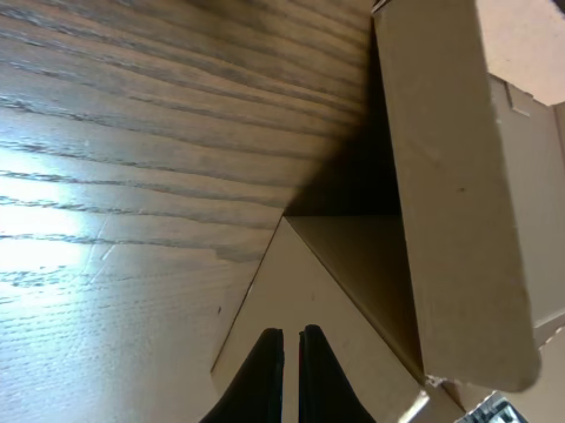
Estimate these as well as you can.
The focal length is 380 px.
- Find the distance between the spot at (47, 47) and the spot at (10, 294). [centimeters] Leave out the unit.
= 9.2
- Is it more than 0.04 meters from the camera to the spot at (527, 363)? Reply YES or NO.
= YES
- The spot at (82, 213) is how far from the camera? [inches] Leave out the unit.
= 5.4
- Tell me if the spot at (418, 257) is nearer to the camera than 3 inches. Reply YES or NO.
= NO
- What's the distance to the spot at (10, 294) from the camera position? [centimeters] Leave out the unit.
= 14.1
